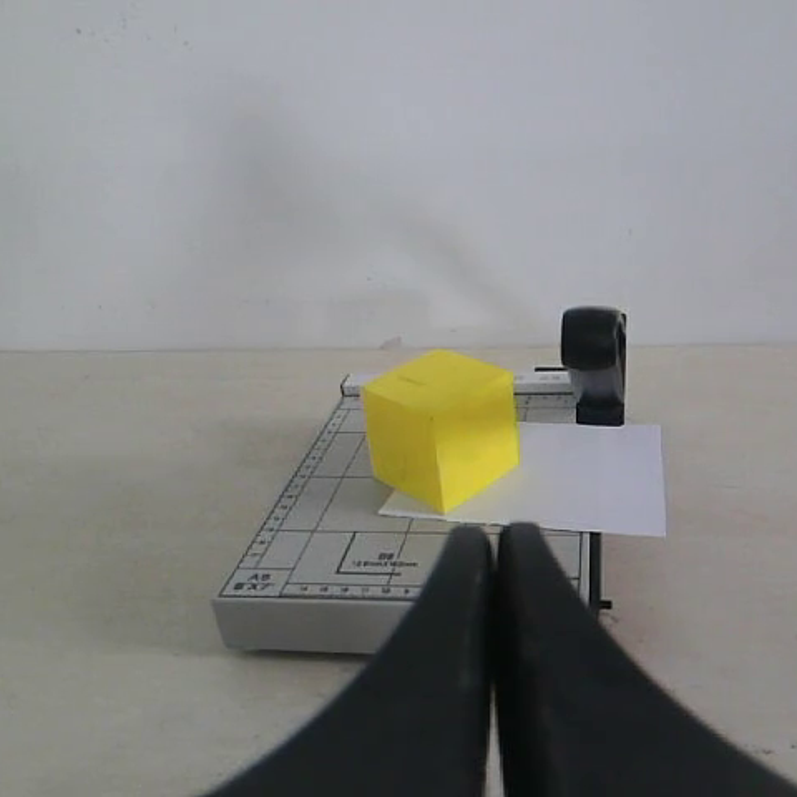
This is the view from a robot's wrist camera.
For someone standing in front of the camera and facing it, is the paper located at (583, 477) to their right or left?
left
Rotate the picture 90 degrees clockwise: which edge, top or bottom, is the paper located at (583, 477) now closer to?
bottom
